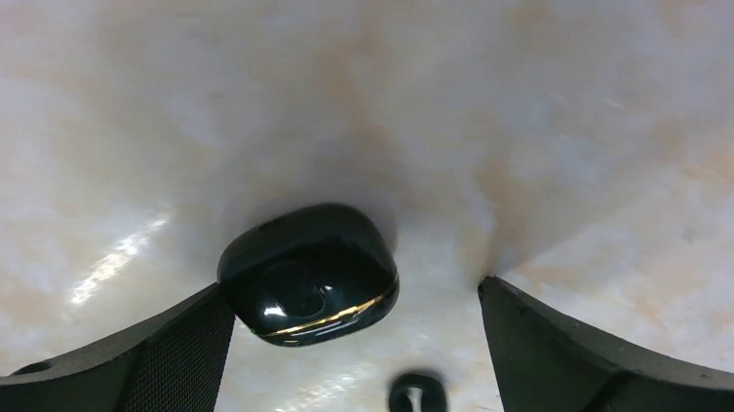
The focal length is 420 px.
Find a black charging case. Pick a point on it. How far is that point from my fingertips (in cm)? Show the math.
Where the fingertips would meet: at (358, 288), depth ≈ 14.9 cm
Black charging case: at (307, 272), depth ≈ 12.1 cm
Forward = object depth - fingertip depth = 12.1 - 14.9 = -2.8 cm
Right of the fingertips ≈ -1.5 cm
Down from the fingertips ≈ -0.8 cm
Straight-line distance = √(forward² + right² + down²) = √((-2.8)² + (-1.5)² + (-0.8)²) = 3.3 cm
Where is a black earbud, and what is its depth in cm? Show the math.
Location: (433, 396)
Edges: (388, 397), (445, 399)
Size in pixels = √((445 - 388)² + (399 - 397)²) = 57 px
Physical size ≈ 2.4 cm
Depth = focal length · physical size / size in pixels = 420 · 2.4 / 57 = 17.7 cm
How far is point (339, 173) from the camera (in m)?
0.13
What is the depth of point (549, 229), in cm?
13.6
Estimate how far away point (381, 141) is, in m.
0.12
